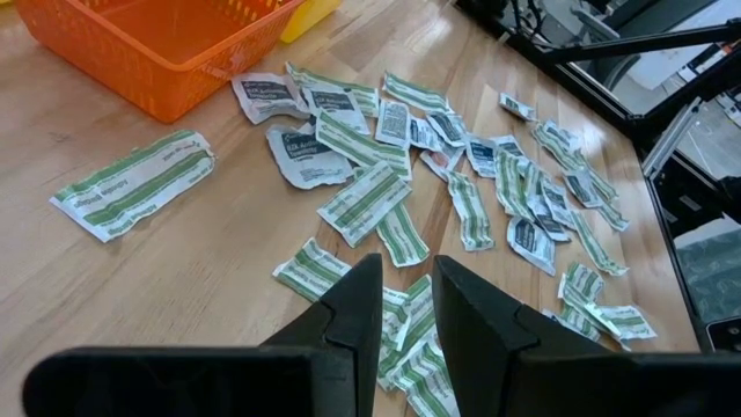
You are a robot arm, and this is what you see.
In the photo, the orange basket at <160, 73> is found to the left of the gripper.
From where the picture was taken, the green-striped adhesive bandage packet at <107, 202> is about 7.6 in away.
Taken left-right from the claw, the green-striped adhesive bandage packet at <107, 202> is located 5.8 in to the left.
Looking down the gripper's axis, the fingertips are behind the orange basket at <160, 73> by 4.2 in.
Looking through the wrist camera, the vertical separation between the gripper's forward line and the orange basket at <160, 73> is 2.2 in up.
